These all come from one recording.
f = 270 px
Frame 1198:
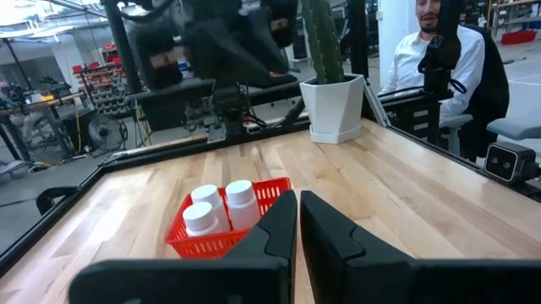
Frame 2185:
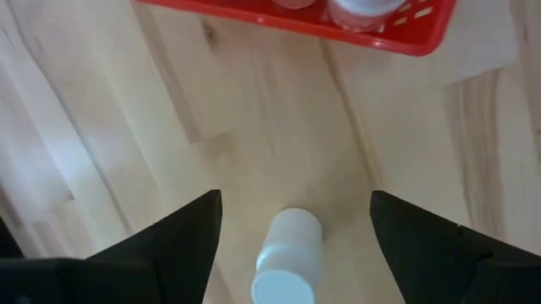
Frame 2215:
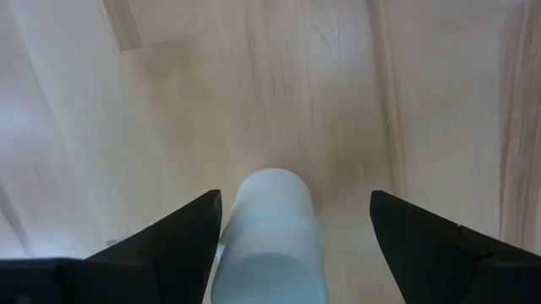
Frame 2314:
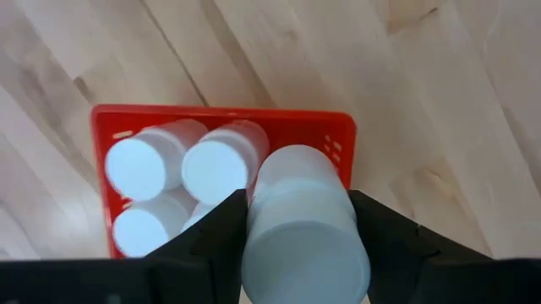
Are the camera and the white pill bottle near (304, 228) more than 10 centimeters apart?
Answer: no
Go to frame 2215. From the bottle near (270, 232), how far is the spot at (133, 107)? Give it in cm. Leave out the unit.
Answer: 9.8
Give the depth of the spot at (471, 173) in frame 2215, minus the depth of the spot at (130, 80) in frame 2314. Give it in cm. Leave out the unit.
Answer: -6.9
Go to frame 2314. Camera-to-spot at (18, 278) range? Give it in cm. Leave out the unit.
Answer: 3.4
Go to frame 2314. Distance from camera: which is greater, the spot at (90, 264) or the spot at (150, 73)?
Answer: spot at (150, 73)
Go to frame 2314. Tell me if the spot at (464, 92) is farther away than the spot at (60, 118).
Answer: no
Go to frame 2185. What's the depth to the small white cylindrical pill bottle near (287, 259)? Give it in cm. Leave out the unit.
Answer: 15.5
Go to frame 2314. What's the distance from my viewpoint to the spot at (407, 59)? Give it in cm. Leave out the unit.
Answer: 18.1
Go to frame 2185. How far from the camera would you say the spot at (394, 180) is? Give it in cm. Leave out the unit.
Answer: 18.8
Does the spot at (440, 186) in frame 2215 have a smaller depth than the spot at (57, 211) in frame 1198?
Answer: yes
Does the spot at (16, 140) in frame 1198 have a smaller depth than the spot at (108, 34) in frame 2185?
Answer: no
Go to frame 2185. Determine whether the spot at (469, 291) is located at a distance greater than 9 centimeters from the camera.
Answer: no
